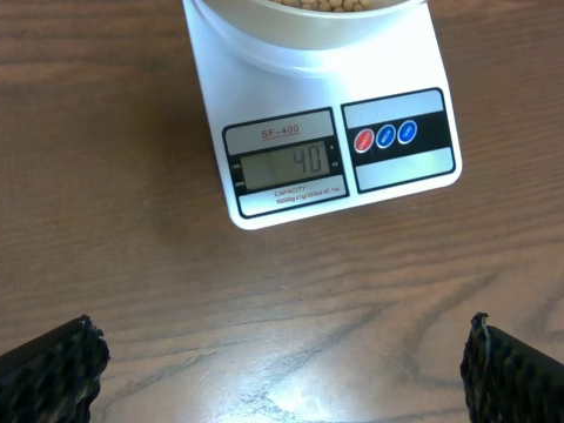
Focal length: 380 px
Input: sideways and vertical correction to aim the gripper at the scale near (333, 123) in mm?
Output: Right: 28 millimetres, up: 19 millimetres
Input: what move, relative to the hand itself, reaches the bowl near (290, 27)
I need it in mm.
Output: Right: 2 millimetres, up: 71 millimetres, forward: 111 millimetres
Input: Lateral offset, tool tip to the display near (293, 163) in mm?
Output: Right: 4 millimetres
Input: What's the remaining forward stroke to the scale near (333, 123) in mm?
Output: About 159 millimetres
Input: Is the gripper going to be short of the display near (293, 163) even after moving 300 millimetres in the direction it points? Return a boolean.
Output: False
